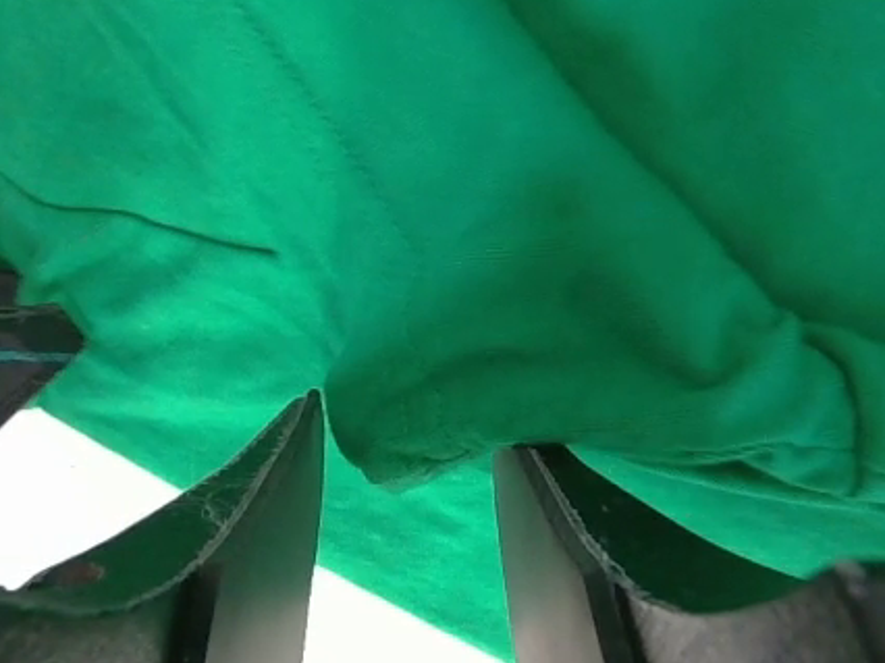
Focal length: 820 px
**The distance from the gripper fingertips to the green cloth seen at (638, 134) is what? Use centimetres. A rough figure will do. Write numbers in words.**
seven centimetres

